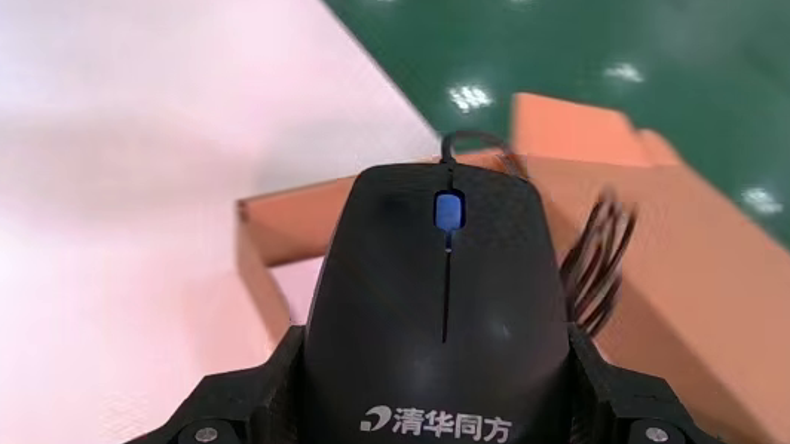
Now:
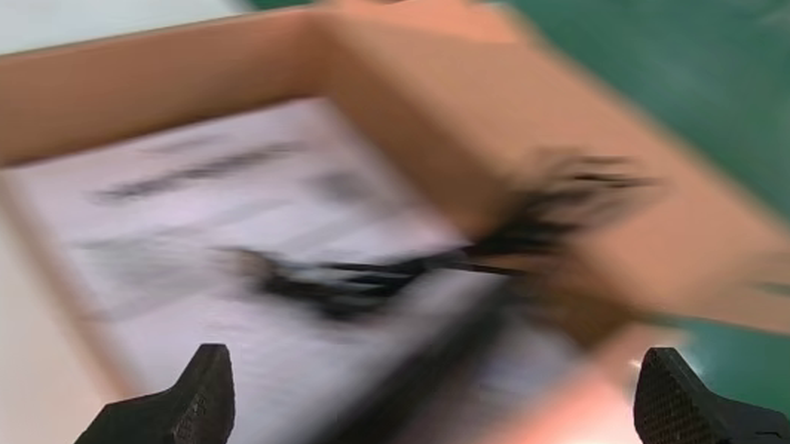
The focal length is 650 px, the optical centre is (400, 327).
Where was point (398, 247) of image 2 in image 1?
hidden
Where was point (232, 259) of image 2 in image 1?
hidden
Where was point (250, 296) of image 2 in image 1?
hidden
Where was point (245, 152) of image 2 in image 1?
hidden
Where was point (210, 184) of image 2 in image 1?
hidden
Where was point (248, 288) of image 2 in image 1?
hidden
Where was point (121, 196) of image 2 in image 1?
hidden
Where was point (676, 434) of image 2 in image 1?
on the gripper
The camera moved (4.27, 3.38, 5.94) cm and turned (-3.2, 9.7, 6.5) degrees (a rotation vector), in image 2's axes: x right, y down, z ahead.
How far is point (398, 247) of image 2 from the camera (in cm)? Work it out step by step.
In image 1: hidden, so can't triangulate
Depth ≈ 30.1 cm
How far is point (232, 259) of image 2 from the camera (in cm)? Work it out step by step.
In image 1: hidden, so can't triangulate
Depth ≈ 27.2 cm
